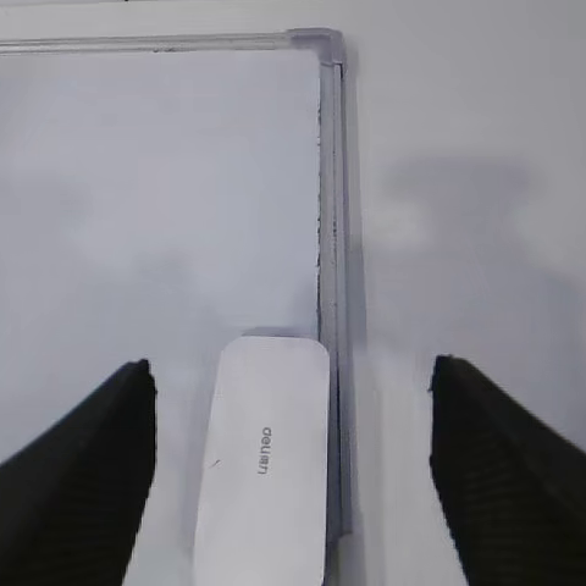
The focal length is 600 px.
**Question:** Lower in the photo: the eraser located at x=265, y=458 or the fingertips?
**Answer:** The eraser located at x=265, y=458.

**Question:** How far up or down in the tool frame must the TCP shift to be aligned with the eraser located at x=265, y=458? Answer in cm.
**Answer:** 13.9 cm down.

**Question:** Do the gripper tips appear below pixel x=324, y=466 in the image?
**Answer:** No.

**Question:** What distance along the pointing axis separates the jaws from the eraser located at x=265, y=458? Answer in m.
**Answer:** Around 0.138 m.

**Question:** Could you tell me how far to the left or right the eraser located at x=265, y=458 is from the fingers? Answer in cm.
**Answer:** 1.1 cm left.

